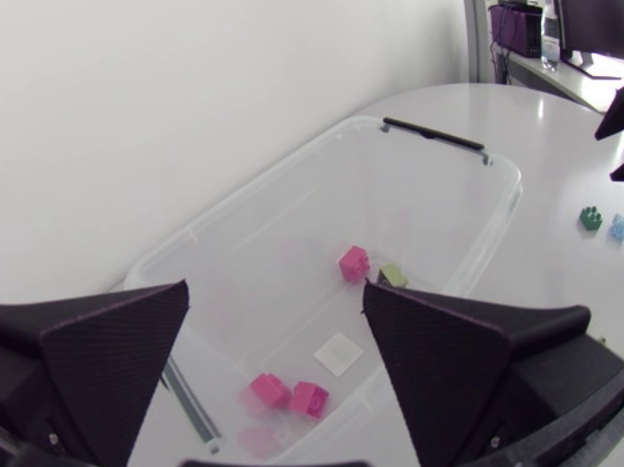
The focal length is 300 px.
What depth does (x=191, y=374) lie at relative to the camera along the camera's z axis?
0.18 metres

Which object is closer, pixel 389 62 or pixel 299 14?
pixel 299 14

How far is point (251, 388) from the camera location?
268 millimetres

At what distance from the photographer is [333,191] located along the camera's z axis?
316 mm

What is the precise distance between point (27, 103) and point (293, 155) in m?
0.37

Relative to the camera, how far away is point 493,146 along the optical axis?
511 millimetres

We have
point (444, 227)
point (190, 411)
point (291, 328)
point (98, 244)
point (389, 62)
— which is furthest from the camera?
point (389, 62)

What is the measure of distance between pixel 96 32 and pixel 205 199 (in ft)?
1.15

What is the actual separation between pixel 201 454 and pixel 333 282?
25.8 cm

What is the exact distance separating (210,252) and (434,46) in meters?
1.14

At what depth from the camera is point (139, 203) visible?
17.20 inches

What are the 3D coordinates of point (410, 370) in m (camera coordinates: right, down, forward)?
(0.029, 0.039, 0.077)

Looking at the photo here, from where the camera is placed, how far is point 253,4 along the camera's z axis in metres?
0.42

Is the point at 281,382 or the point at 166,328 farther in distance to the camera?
the point at 281,382

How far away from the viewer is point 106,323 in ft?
0.18

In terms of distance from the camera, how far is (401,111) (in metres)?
0.67

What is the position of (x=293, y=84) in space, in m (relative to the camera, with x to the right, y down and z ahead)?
(-0.032, -0.302, 0.563)
